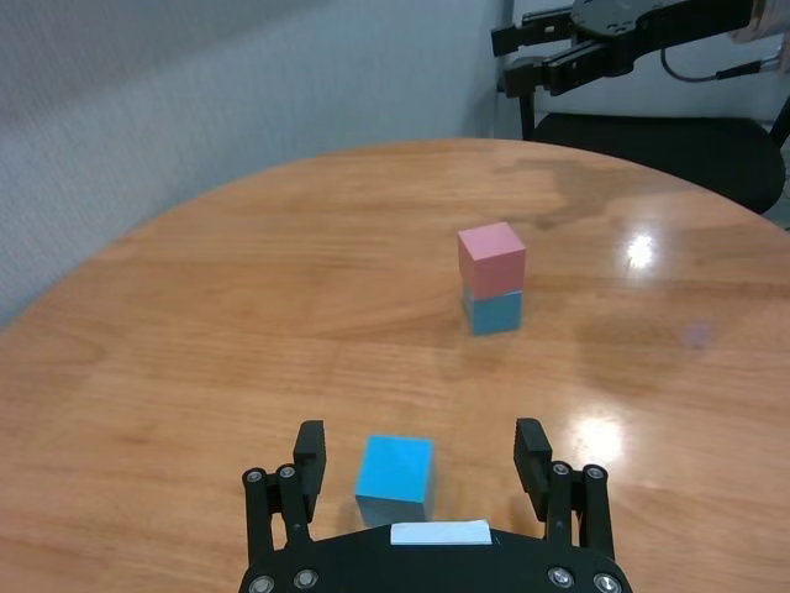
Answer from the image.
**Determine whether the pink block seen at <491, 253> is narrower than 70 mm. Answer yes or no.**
Yes.

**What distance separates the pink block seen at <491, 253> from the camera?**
Roughly 265 mm from the viewpoint.

